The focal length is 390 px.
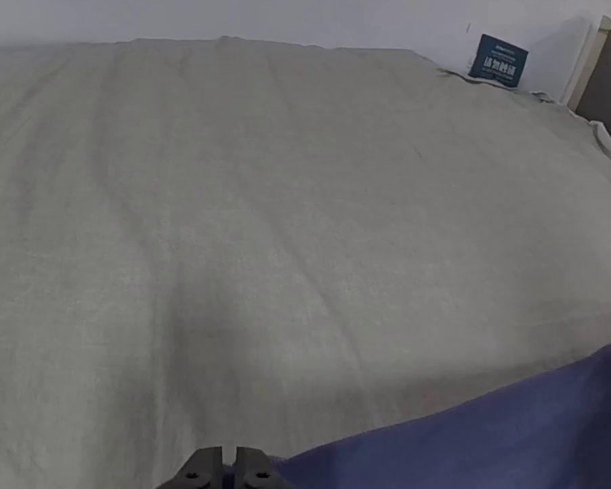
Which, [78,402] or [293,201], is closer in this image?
[78,402]

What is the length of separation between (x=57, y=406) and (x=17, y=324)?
0.232 ft

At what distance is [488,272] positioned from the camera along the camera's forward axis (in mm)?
347

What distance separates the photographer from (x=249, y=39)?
820 millimetres

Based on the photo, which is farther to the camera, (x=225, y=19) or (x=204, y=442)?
(x=225, y=19)

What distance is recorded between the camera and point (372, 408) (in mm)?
230

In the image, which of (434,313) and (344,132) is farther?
(344,132)

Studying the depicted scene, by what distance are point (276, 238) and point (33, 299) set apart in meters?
0.20

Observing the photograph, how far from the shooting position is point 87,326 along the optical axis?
219 millimetres

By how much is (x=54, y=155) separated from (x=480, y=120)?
2.162ft

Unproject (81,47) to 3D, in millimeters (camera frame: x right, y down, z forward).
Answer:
(-431, -421, 629)

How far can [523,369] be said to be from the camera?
28.0cm

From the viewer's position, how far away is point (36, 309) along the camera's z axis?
21.7 centimetres

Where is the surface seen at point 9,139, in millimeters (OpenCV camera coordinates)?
(-340, -137, 351)

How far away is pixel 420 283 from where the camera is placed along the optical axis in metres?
0.32

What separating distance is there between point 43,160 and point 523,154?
2.217ft

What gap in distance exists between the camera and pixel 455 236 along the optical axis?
37.1cm

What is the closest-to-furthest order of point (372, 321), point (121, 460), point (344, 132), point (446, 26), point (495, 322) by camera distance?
1. point (121, 460)
2. point (372, 321)
3. point (495, 322)
4. point (344, 132)
5. point (446, 26)

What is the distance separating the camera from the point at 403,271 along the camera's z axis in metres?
0.32

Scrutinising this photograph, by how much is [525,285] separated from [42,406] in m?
0.42

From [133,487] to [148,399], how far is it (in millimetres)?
54

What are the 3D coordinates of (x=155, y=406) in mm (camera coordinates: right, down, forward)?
(-85, 94, 197)

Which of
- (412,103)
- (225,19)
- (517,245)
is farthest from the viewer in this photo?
(225,19)
